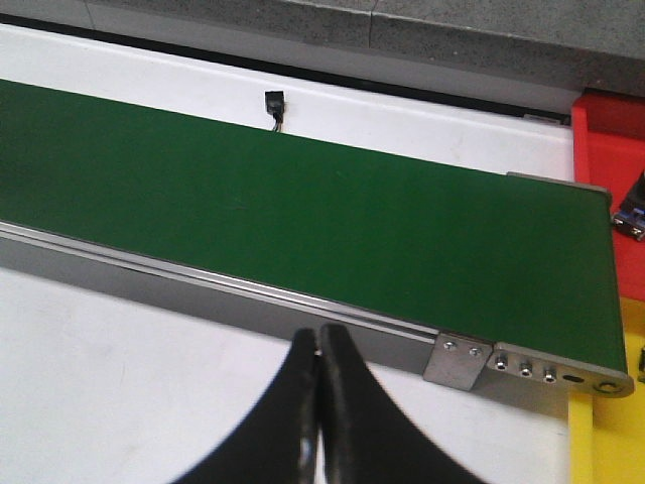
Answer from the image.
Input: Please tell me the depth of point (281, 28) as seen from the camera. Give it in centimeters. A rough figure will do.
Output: 54 centimeters
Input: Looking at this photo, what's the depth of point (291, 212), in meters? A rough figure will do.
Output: 0.36 meters
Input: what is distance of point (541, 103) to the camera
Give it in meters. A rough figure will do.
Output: 0.53 meters
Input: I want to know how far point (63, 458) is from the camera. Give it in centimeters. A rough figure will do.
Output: 32 centimeters
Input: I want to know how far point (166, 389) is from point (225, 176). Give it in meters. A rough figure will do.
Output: 0.16 meters
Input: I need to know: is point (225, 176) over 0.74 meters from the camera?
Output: no
